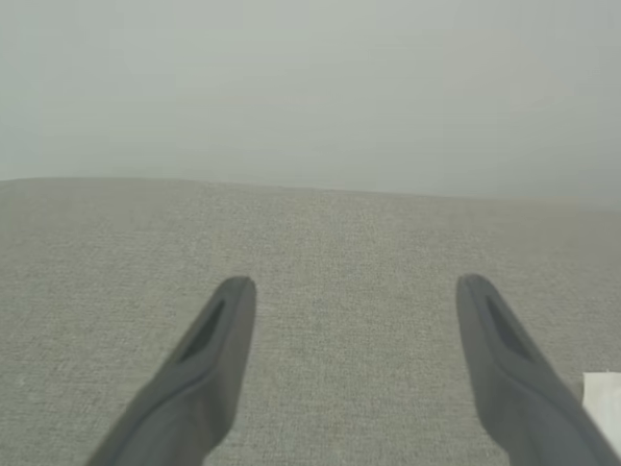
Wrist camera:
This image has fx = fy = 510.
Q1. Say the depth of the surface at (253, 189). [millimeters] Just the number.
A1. 473

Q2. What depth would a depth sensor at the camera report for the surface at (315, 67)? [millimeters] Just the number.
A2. 603

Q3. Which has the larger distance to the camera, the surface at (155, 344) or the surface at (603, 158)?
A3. surface at (603, 158)

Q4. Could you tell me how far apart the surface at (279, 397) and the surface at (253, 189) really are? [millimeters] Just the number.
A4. 260

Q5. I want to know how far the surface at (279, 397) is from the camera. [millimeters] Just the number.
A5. 244

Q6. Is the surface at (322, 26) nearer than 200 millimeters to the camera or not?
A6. No

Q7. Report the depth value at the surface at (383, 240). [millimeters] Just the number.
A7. 376

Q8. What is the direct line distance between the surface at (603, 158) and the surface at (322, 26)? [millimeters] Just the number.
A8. 388

